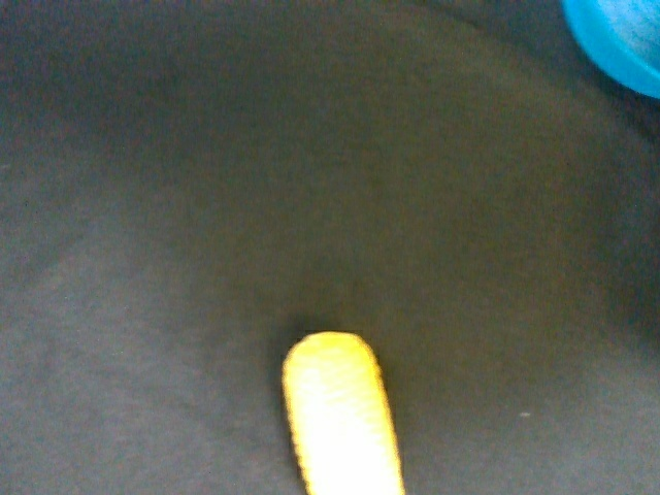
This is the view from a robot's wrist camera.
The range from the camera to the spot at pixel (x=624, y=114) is 24.9 cm.
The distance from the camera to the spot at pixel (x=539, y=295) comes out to 25.1 cm.
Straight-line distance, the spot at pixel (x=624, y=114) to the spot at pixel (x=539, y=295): 7.8 cm.
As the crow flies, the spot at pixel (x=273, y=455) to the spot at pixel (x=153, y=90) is 15.5 cm.
